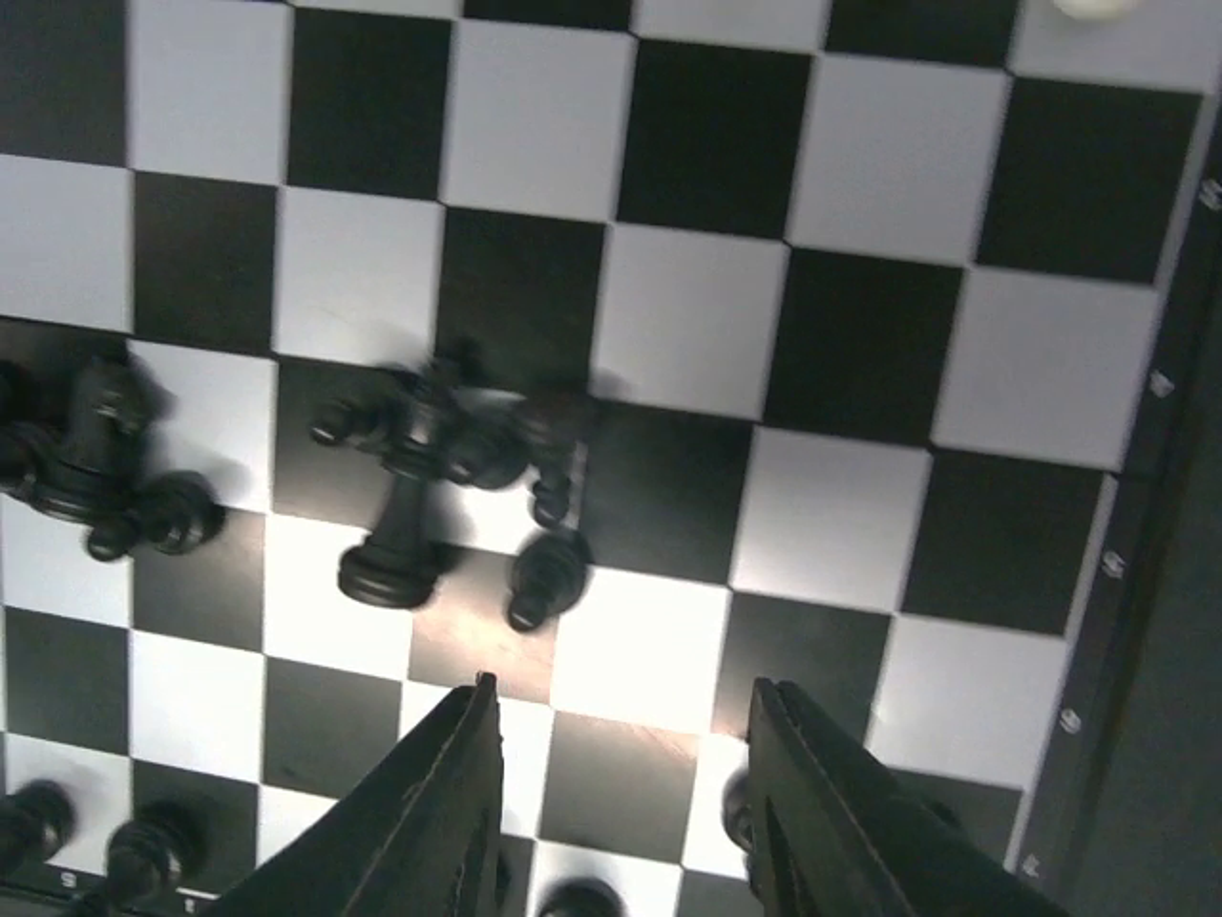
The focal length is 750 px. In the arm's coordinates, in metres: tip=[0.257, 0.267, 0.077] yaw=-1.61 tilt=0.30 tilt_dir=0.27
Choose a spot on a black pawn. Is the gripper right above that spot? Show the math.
Black pawn: pixel (548, 568)
Spot straight below the gripper: (648, 589)
Offset right in the image ≈ -0.018 m
Offset up in the image ≈ 0.006 m
Image right, in the arm's axes = (cos(yaw), sin(yaw)) = (cos(-1.61), sin(-1.61)) = (-0.039, -0.999)
Image up, in the arm's axes = (-sin(yaw), cos(yaw)) = (0.999, -0.039)
Move = offset right × image right + offset up × image up = -0.018 × (-0.039, -0.999) + 0.006 × (0.999, -0.039) = (0.007, 0.018) m
New position = tip + move = (0.257, 0.267) + (0.007, 0.018) = (0.264, 0.285) m
Distance to move = √(0.007² + 0.018²) = 0.019 m
Lined up (within 0.02 m)? 0.019 < 0.02, so yes
